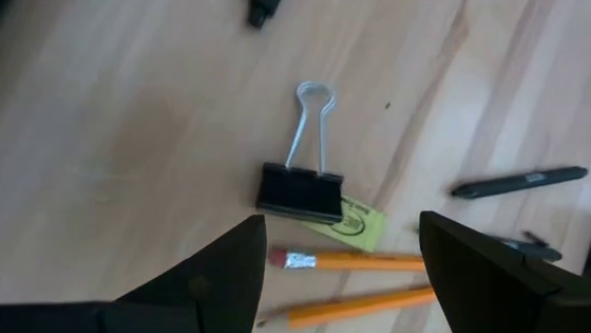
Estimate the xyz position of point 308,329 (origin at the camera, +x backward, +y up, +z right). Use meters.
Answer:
(-0.151, -0.072, 0.006)

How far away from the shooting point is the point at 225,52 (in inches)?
4.94

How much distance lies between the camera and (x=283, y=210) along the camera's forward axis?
0.418 ft

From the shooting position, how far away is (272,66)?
0.440 feet

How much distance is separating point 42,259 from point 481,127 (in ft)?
0.696

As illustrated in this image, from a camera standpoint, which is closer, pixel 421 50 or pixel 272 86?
pixel 272 86

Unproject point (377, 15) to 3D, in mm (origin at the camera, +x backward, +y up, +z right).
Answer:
(-154, 69, 38)

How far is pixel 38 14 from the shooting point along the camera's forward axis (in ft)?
0.331

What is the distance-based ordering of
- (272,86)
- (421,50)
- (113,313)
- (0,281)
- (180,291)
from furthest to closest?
(421,50), (272,86), (0,281), (180,291), (113,313)

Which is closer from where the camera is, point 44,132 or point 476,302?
point 476,302

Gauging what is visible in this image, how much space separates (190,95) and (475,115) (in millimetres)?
157

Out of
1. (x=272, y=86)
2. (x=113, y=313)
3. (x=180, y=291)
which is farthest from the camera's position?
(x=272, y=86)

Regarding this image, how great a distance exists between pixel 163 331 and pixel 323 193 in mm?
90

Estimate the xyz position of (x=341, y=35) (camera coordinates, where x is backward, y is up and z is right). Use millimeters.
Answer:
(-147, 57, 20)

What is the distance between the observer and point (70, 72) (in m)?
0.105

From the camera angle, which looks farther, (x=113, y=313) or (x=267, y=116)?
(x=267, y=116)

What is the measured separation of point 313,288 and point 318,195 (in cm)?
4.6

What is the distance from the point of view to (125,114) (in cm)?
11.3

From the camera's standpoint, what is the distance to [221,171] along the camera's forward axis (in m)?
0.128

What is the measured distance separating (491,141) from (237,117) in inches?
6.14

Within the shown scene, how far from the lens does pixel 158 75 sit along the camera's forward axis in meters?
0.116

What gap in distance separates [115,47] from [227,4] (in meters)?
0.041

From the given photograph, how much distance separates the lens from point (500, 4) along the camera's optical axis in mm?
193
